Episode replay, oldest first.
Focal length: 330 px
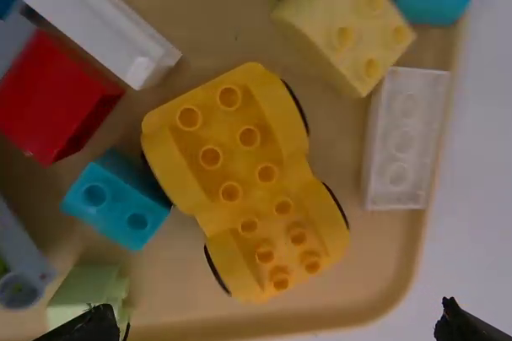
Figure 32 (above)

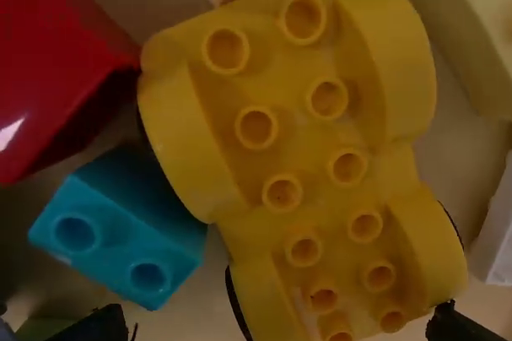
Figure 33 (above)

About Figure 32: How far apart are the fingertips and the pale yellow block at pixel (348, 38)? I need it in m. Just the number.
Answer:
0.11
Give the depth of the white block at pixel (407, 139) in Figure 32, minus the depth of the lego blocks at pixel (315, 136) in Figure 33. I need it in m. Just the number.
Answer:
0.08
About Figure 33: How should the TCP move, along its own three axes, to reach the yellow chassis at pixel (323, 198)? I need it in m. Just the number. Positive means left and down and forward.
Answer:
(-0.01, -0.04, 0.00)
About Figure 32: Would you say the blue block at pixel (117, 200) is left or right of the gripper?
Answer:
left
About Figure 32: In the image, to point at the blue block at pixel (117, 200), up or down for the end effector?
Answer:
up
